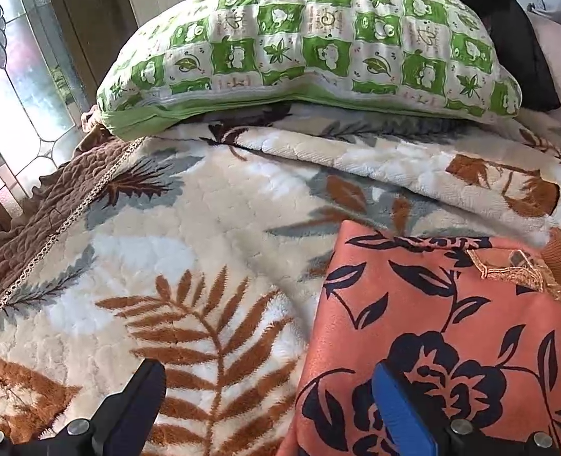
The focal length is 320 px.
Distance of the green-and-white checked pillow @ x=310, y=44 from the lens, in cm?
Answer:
27.2 centimeters
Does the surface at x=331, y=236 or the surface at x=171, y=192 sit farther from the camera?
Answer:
The surface at x=171, y=192
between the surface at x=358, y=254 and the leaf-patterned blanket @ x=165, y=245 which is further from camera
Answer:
The leaf-patterned blanket @ x=165, y=245
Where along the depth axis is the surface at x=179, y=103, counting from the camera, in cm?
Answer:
32.2 centimeters
